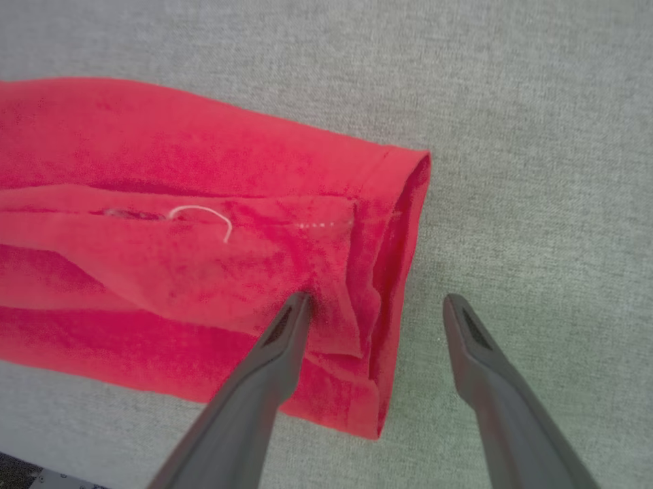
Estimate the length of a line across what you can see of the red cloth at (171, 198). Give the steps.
True span ≈ 11.7 cm
Edges: (131, 387), (193, 95)
Span in the image = √((193 − 131)² + (387 − 95)²) = 299 px
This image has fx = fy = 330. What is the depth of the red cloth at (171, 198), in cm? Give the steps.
Distance from the camera = focal length × true span ÷ span in the image = 330 × 11.7 ÷ 299 = 12.9 cm
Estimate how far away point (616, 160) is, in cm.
12.7
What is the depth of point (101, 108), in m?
0.12
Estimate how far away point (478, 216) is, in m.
0.13
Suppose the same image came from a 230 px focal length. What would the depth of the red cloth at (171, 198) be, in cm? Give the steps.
Distance from the camera = focal length × true span ÷ span in the image = 230 × 11.7 ÷ 299 = 9.0 cm
